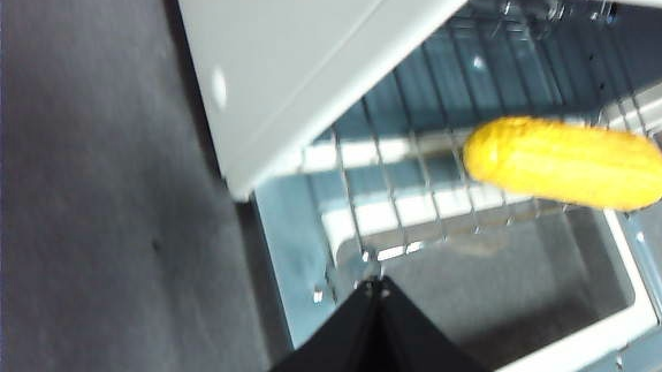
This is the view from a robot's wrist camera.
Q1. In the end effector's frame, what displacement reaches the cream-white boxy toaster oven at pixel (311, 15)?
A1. Roughly 2.0 cm to the left, 6.5 cm up and 5.8 cm forward.

